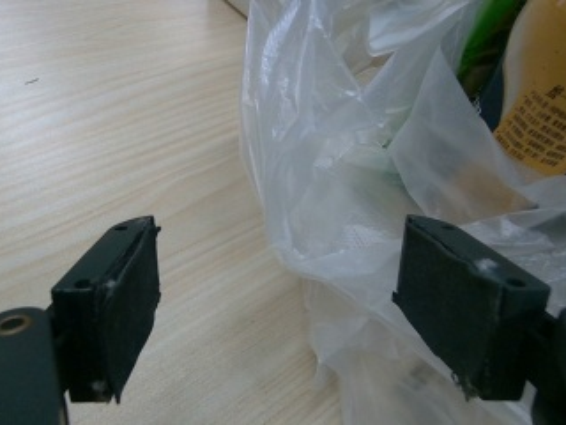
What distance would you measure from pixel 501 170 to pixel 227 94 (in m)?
0.185

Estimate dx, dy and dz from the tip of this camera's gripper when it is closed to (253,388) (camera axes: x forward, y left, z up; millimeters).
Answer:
(33, 11, -60)

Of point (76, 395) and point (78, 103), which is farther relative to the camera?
point (78, 103)

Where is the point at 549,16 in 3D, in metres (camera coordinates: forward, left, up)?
(0.109, -0.071, 0.052)

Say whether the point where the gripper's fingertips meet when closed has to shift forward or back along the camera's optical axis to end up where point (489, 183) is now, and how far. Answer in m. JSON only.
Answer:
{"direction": "forward", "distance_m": 0.022}

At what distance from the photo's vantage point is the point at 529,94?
11.5 cm

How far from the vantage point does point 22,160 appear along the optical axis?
192 millimetres

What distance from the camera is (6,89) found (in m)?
0.224

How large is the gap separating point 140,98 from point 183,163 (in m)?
0.066

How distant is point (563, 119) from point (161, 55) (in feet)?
0.835

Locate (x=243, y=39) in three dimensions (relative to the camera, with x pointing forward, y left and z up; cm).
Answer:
(31.7, 3.4, 14.3)

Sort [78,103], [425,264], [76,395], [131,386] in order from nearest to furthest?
[76,395]
[425,264]
[131,386]
[78,103]

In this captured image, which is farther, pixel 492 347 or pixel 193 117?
pixel 193 117

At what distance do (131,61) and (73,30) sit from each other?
61 millimetres

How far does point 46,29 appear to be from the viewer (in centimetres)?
27.4

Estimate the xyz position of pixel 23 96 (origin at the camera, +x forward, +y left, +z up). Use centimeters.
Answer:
(22.3, 16.1, 7.2)

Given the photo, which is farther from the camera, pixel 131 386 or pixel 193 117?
pixel 193 117

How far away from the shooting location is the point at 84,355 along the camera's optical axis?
6.4 centimetres

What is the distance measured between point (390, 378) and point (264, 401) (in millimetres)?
52

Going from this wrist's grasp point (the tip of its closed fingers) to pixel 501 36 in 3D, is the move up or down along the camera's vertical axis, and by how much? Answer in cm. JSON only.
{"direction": "up", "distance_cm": 7.1}

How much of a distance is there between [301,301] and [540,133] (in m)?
0.108

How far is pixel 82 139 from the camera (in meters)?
0.211

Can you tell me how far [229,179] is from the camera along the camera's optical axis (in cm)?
21.3

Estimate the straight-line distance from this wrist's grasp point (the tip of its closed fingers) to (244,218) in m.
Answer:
0.087

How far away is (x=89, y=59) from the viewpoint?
260mm

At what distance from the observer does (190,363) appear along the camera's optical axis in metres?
0.147

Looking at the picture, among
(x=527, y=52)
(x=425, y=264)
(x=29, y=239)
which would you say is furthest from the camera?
(x=29, y=239)
